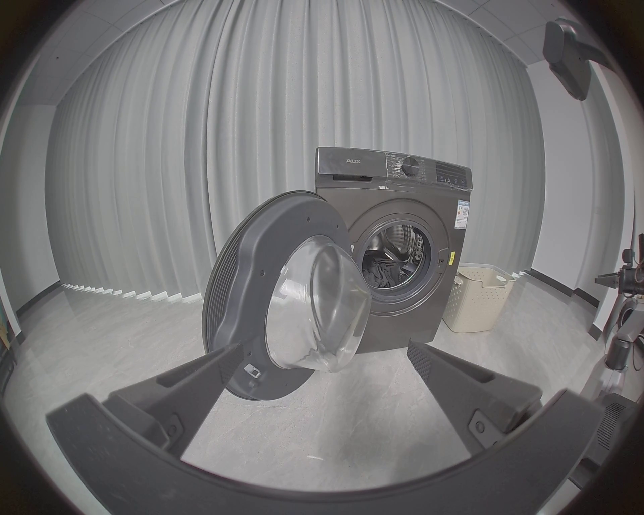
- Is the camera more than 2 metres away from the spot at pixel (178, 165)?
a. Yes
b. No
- b.
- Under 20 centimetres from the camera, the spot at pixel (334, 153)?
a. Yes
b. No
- b.
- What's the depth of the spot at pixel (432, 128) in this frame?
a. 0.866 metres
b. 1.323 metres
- a.
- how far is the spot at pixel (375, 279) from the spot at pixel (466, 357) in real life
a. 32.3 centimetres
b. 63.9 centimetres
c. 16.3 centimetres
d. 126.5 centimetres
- b.
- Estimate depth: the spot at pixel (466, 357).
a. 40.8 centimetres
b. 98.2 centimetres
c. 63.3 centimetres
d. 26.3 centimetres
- c.
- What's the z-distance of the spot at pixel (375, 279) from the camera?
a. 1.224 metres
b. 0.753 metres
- b.
